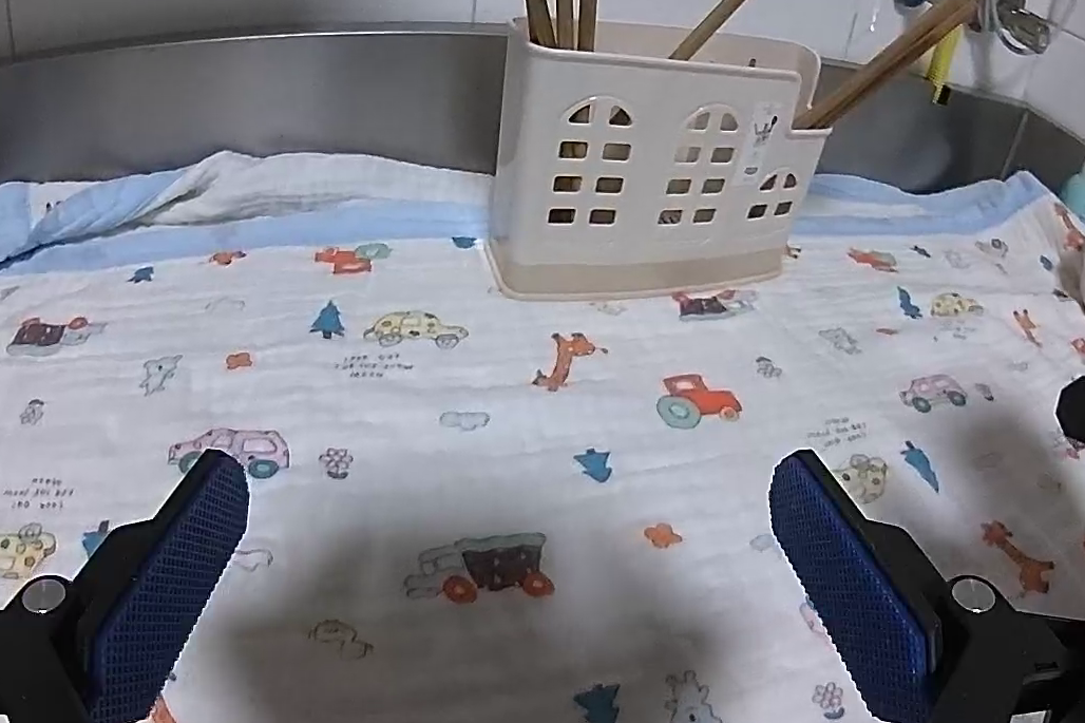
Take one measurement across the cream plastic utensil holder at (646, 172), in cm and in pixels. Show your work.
Actual size ≈ 15.4 cm
Edges: (648, 293), (673, 29)
Size in pixels = √((673 − 648)² + (293 − 29)²) = 265 px
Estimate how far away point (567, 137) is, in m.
0.31
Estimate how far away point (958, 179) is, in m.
0.59
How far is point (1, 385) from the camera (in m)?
0.25
